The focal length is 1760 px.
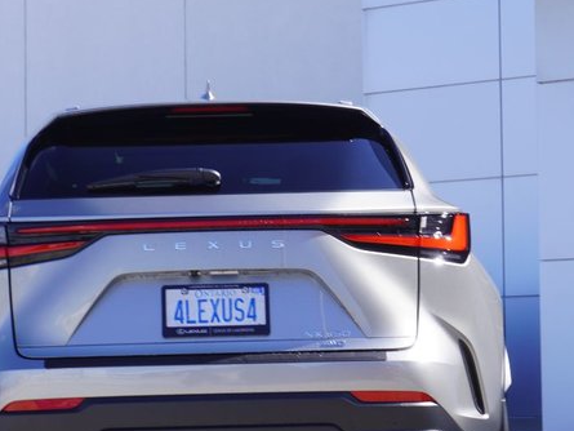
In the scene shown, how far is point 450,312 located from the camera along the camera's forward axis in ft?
19.6

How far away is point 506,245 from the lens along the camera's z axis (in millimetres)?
17994

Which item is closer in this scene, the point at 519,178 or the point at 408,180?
the point at 408,180

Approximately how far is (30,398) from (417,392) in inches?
50.0

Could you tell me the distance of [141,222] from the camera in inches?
230

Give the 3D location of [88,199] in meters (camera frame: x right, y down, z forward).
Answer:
(-0.67, -0.05, 5.92)

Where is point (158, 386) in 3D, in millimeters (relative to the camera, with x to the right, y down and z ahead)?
(-420, 557, 5721)

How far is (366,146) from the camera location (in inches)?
248

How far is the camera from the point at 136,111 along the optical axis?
6.28 meters

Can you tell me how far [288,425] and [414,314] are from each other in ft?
1.87

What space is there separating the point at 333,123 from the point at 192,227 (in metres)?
0.79

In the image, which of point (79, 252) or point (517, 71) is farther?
point (517, 71)

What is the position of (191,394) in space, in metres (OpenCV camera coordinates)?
(-0.31, 0.58, 5.72)

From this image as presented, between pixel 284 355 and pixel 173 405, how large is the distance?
399 mm

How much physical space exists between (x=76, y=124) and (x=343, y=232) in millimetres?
1113

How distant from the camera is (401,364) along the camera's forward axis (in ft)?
19.0

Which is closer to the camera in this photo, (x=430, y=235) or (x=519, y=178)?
(x=430, y=235)

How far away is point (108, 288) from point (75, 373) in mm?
306

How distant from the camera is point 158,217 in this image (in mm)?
5851

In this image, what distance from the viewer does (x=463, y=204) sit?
61.0 feet

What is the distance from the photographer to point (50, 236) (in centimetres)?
586
